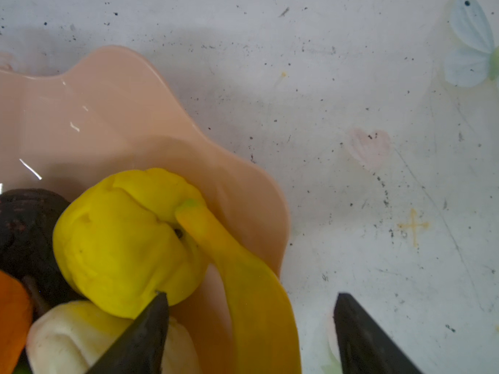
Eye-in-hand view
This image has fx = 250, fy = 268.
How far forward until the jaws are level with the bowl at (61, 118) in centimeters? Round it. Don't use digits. Eight centimetres.
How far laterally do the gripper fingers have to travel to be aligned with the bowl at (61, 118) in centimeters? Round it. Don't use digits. Left: eleven centimetres.
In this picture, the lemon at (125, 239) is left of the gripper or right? Left.
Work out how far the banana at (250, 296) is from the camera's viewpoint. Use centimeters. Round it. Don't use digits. Ten centimetres.
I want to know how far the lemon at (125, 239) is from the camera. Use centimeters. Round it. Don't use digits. Ten centimetres.
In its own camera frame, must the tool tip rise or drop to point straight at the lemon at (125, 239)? Up.
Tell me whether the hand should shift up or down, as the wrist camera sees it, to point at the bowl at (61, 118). Up.
